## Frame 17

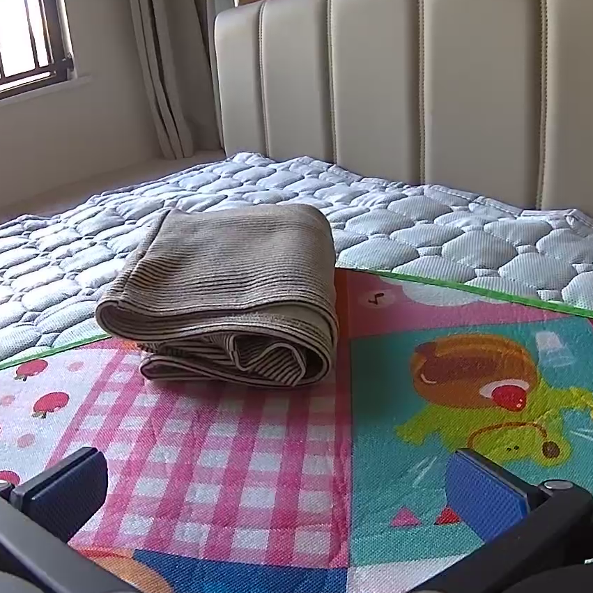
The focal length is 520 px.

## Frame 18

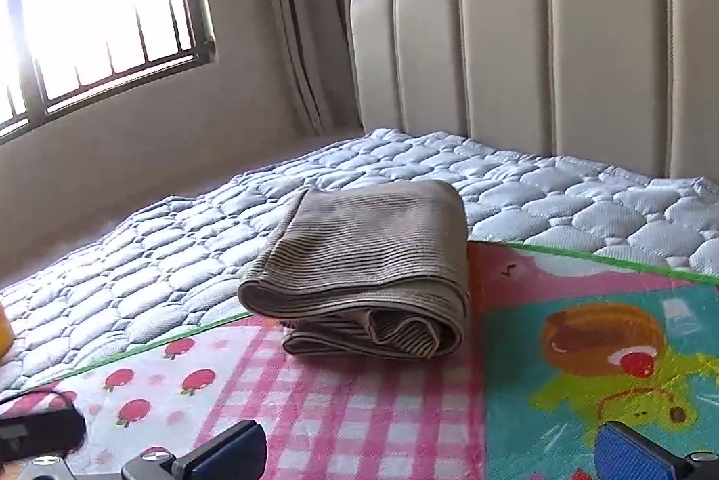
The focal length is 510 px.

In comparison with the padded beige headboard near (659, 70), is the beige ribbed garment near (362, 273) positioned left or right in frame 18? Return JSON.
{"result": "left"}

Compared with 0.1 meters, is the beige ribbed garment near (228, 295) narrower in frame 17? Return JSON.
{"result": false}

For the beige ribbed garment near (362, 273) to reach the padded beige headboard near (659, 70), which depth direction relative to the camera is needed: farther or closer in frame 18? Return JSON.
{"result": "farther"}

